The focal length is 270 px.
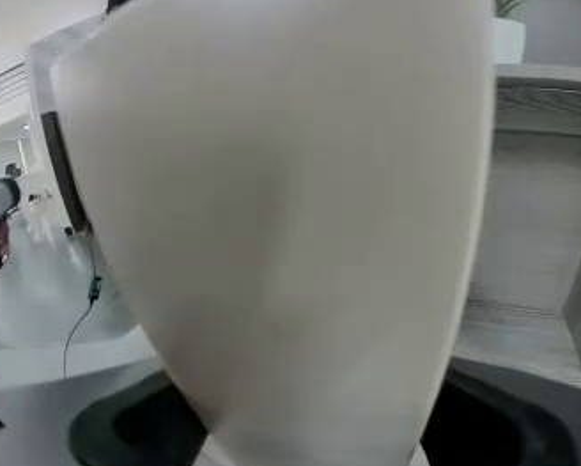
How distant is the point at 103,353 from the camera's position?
0.38 meters

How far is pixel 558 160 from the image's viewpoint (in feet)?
0.79

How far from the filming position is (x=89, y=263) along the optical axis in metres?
2.08

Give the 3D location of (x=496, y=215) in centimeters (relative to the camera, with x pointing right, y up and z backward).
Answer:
(29.2, 2.4, -31.7)

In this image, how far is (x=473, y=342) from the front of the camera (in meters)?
0.31

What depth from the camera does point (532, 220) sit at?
0.953 feet

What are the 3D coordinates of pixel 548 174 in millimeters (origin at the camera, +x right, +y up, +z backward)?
(336, 76, -256)

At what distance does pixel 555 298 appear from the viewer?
303mm

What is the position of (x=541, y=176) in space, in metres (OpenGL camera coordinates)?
(0.329, 0.074, -0.263)

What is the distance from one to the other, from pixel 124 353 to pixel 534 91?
2.215ft

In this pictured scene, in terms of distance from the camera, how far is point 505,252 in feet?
1.08

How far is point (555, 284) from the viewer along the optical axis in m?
0.30

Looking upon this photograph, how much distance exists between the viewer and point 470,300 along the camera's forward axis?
1.264 feet

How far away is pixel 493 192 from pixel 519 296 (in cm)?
18.5
